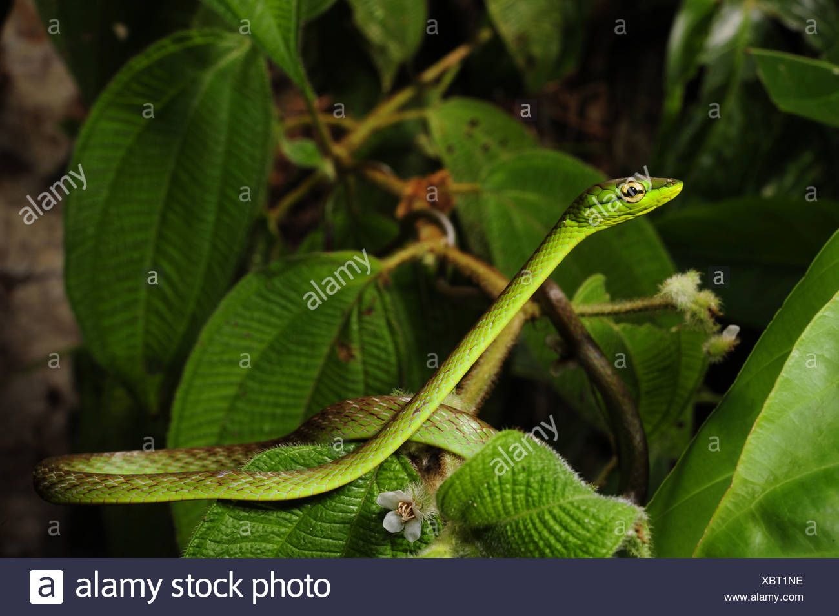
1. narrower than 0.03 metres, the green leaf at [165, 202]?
Nope
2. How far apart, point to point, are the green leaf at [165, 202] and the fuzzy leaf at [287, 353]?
0.049 metres
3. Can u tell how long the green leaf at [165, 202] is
0.081 metres
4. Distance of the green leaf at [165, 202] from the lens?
0.222 metres
